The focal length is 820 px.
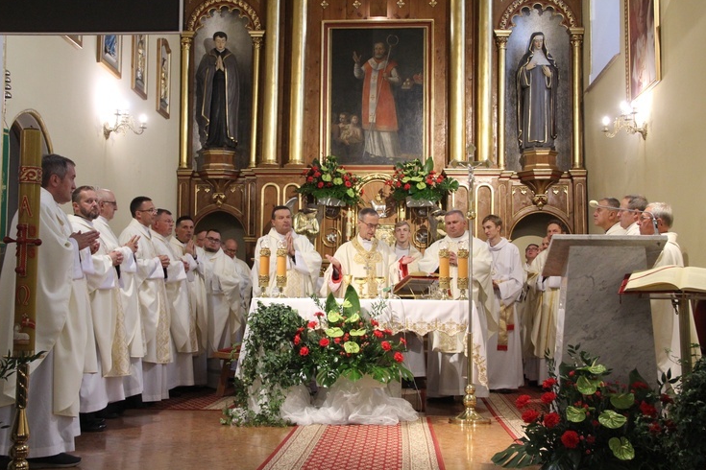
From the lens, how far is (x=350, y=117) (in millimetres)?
12984

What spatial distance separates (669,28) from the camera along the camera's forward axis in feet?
27.5

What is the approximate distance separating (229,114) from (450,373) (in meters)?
6.53

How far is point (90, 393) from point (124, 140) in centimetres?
480

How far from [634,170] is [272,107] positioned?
5535mm

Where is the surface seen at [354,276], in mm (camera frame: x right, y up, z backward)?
(20, -445, -8744)

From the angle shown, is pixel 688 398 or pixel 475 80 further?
pixel 475 80

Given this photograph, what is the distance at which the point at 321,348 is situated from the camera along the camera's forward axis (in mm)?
7102

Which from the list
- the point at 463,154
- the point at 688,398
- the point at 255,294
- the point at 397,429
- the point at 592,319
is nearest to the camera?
the point at 688,398

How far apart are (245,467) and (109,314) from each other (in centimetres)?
209

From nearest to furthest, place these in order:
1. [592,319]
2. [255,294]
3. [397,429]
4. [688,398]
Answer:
[688,398] → [592,319] → [397,429] → [255,294]

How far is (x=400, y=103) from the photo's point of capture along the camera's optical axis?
42.5 ft

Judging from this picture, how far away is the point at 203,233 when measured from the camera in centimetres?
1159

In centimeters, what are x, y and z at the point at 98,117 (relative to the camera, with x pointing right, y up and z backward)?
(-300, 139, -967)

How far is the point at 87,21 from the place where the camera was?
4549mm

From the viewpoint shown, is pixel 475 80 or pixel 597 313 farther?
pixel 475 80

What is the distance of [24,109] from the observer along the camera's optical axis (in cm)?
764

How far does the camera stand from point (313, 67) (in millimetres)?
13066

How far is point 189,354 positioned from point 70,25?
5499 millimetres

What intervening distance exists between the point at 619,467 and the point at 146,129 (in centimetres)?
883

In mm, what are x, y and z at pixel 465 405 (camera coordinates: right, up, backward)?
(1001, -1518, -7316)

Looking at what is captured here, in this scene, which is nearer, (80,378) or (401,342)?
(80,378)

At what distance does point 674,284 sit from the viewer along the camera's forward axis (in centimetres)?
417
